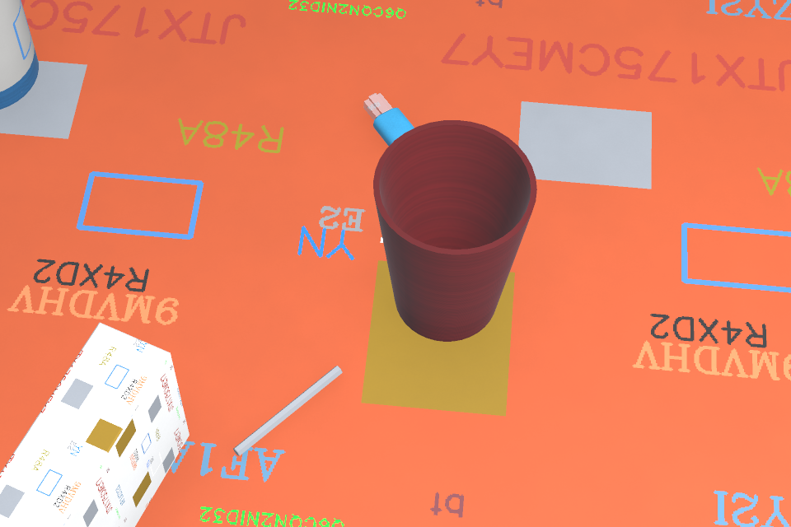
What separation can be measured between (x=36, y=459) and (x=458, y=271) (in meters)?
0.22

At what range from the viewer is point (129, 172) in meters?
0.88

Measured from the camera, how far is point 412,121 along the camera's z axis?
35.44 inches

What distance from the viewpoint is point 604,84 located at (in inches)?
36.10

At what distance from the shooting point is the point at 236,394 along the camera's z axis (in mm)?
804

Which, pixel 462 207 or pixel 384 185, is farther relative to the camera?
pixel 462 207

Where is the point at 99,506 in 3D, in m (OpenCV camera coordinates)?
(-0.136, 0.111, 0.703)

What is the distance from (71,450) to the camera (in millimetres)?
687

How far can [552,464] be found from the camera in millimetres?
786

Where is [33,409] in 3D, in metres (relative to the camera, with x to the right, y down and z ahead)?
(-0.188, 0.076, 0.798)

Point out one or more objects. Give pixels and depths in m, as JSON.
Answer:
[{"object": "plug", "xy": [386, 118], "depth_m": 0.886}]

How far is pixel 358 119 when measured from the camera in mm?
900

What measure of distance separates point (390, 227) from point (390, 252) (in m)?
0.03

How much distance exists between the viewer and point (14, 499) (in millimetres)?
675

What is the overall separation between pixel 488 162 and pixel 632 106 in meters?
0.16

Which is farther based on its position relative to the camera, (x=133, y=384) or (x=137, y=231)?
(x=137, y=231)

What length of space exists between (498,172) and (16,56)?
0.30 meters

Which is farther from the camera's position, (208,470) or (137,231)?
(137,231)
